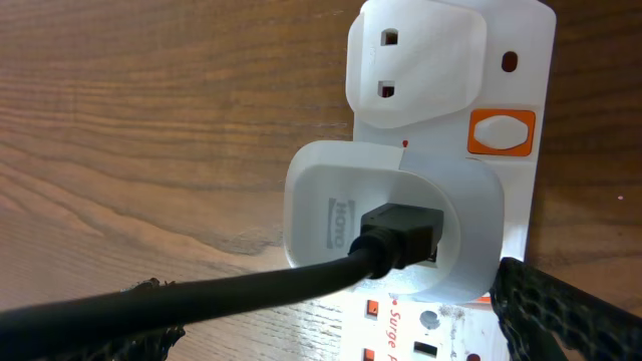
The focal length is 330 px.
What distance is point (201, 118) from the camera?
19.4 cm

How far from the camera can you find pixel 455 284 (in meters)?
0.092

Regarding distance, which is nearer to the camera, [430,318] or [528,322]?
[528,322]

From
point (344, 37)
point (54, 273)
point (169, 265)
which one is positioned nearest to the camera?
point (344, 37)

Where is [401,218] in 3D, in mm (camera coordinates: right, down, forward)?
(19, 9, 75)

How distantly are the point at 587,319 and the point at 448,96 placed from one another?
76mm

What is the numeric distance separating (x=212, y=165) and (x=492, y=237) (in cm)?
15.6

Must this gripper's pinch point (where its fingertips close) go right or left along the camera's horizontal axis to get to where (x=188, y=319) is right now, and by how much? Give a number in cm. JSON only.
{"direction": "left", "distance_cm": 1.7}

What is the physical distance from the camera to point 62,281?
0.886ft

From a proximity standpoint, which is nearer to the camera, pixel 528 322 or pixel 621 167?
pixel 528 322

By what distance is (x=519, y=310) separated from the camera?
0.250ft

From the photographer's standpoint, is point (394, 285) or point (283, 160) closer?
point (394, 285)

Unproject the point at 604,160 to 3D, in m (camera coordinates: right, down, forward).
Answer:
(0.108, -0.007, 0.122)

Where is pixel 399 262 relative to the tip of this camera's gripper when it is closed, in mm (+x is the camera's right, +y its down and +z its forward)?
(16, -19, -31)

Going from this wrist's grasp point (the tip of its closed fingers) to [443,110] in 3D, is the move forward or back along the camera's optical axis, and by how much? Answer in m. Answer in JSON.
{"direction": "forward", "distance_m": 0.020}

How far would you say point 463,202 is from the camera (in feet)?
0.289

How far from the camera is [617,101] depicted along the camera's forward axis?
4.67 inches

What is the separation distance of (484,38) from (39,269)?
0.368 m

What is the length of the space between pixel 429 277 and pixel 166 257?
0.611 feet

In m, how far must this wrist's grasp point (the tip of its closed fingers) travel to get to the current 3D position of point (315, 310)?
0.090

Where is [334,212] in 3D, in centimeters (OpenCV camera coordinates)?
(0.5, 1.0, 10.2)

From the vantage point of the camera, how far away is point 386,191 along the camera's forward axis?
0.309 ft

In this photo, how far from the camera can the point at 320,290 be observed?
49mm

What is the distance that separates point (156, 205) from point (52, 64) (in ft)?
0.472

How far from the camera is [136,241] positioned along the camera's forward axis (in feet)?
0.750

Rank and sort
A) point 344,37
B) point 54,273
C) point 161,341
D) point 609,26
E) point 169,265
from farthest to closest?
point 54,273 → point 169,265 → point 344,37 → point 609,26 → point 161,341

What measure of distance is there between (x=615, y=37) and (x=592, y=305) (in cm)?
10.7
